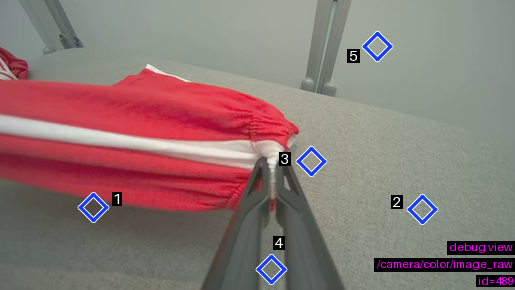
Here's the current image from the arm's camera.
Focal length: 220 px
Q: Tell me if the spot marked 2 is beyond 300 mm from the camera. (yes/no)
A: No.
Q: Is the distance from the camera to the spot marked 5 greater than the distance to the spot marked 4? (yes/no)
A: Yes.
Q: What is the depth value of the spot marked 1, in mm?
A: 212
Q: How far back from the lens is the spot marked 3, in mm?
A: 253
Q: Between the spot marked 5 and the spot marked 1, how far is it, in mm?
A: 636
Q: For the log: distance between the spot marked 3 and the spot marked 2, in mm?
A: 120
